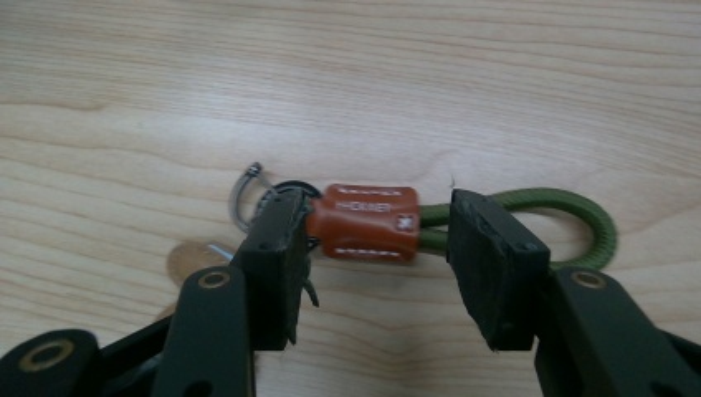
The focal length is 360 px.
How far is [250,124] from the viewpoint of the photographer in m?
0.14

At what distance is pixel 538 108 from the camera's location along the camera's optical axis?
13.2cm

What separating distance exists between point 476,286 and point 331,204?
55 millimetres

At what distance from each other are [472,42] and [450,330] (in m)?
0.11

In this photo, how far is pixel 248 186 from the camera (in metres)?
0.14

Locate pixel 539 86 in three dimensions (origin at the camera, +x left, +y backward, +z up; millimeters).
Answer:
(-71, -133, 42)

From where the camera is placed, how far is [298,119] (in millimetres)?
136

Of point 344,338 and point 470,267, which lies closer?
point 470,267

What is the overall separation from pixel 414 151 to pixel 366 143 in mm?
18

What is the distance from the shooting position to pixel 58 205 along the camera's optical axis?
138 mm

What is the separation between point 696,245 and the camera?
0.12 meters

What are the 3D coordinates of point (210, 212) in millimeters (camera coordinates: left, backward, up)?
(52, -135, -5)

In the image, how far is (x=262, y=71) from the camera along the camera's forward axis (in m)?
0.14

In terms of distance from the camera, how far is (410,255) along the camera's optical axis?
0.395ft

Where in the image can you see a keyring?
(369, 224)

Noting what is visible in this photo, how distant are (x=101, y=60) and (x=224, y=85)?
2.03 inches

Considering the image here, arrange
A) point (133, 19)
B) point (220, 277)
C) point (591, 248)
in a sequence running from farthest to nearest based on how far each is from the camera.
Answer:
1. point (133, 19)
2. point (591, 248)
3. point (220, 277)

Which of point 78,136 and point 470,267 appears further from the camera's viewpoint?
point 78,136
